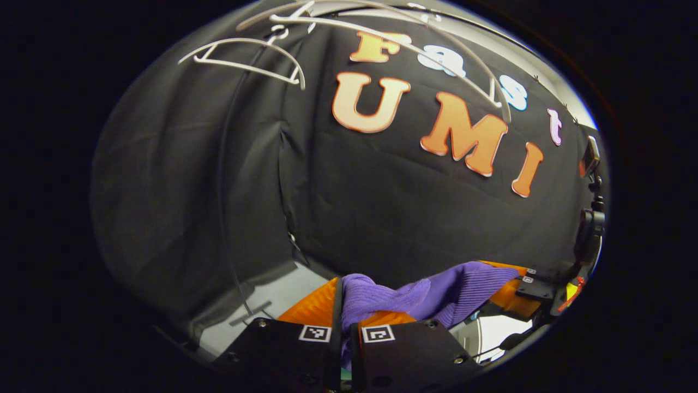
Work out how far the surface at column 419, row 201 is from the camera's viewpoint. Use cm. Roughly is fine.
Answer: 71 centimetres
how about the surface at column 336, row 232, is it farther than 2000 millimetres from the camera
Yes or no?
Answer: No
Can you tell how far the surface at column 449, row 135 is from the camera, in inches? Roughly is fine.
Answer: 22 inches
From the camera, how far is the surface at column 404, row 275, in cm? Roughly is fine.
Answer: 85 centimetres
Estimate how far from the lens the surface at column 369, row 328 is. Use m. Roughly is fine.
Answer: 0.07 metres
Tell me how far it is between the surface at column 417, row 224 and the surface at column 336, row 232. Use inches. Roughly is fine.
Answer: 16 inches
